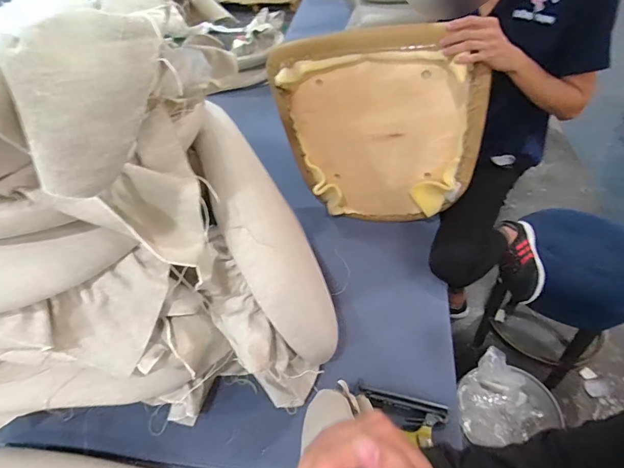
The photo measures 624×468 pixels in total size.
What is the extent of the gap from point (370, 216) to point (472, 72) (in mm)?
465

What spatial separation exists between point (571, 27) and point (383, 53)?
1.279ft

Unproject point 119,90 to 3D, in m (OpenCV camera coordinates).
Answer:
(-0.166, -0.125, 0.359)

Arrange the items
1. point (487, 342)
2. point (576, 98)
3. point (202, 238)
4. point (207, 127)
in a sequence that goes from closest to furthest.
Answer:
point (202, 238) < point (207, 127) < point (576, 98) < point (487, 342)

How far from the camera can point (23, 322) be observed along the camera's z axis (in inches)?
20.95

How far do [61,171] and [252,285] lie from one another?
0.943 ft

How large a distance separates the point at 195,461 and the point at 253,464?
112 mm

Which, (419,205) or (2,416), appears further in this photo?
(419,205)

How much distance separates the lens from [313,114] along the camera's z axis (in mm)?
983

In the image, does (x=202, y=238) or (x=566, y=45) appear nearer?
(x=202, y=238)

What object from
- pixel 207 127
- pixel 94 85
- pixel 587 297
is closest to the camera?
pixel 94 85

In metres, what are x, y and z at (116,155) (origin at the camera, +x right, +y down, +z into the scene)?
(-0.179, -0.072, 0.380)

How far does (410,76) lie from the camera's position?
2.841 ft

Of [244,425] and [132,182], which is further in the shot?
[244,425]

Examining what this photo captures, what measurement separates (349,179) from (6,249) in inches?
30.44

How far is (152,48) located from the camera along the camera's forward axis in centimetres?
35.6

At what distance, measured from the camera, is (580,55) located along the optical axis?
2.730 feet

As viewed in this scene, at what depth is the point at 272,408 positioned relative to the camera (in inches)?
31.02

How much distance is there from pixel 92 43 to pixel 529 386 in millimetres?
1343

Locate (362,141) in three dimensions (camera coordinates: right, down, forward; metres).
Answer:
(0.130, -0.233, 1.007)

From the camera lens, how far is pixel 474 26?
2.460 feet

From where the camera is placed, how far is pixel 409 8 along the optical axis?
1.413 meters

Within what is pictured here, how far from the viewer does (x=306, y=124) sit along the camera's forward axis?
100.7 cm
